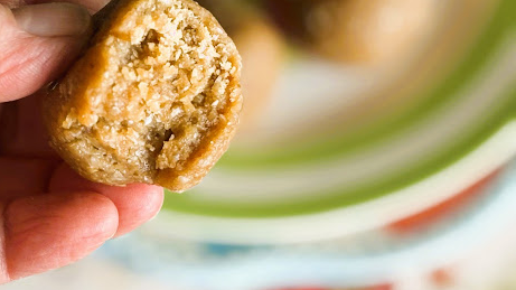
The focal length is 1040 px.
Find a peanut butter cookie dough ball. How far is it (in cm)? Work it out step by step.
Location: (149, 95)
Endpoints: (88, 178), (207, 12)
Apparent size = √((207 − 88)² + (178 − 12)²) = 204 px
Actual size ≈ 3.5 cm
Depth = focal length × actual size ÷ apparent size = 1040 × 3.5 ÷ 204 = 17.8 cm
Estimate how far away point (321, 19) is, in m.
0.263
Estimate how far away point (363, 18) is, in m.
0.257
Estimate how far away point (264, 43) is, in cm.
26.0
